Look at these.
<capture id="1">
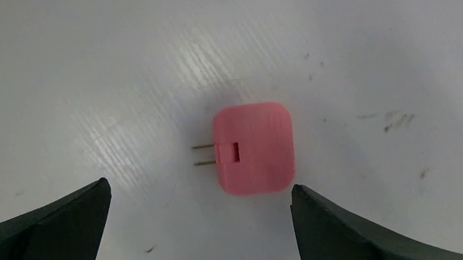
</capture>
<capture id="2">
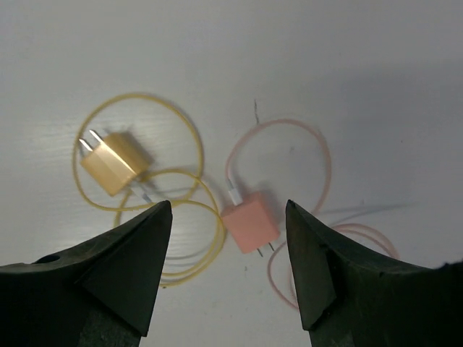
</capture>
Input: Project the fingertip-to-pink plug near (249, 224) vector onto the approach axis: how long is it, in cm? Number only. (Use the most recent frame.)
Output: 4.8
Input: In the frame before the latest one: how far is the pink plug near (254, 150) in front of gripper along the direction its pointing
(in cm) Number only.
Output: 6.6
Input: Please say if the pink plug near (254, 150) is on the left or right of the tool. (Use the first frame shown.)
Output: right
